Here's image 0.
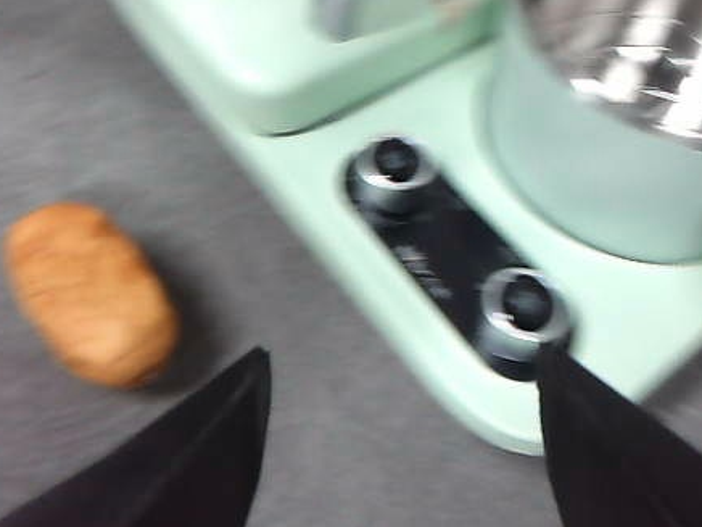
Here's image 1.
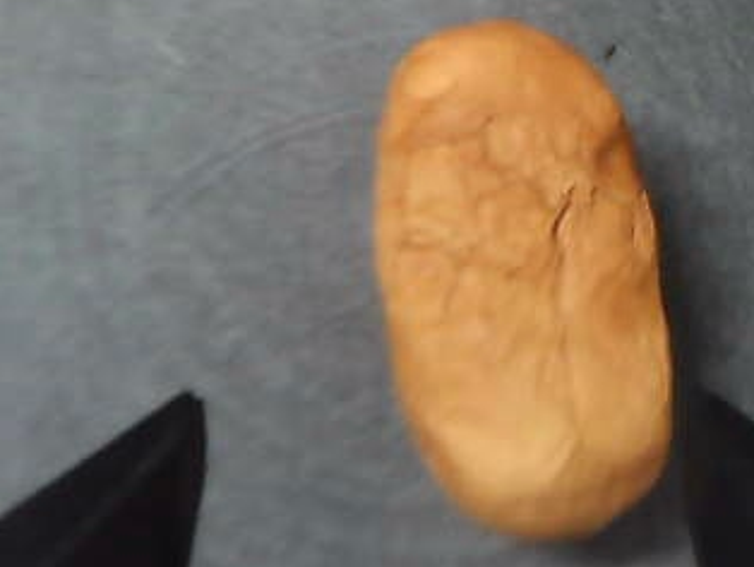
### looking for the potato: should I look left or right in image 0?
left

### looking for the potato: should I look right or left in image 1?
right

